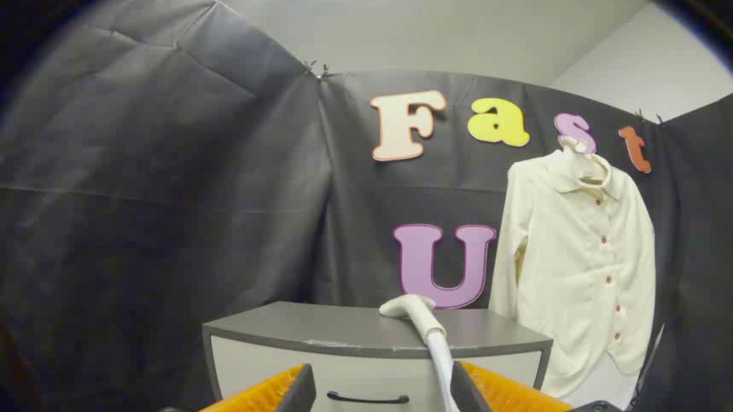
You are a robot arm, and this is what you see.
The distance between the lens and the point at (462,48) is 74.3 inches.
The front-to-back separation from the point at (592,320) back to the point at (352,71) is 27.9 inches.
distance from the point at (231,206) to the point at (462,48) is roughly 89.1 inches
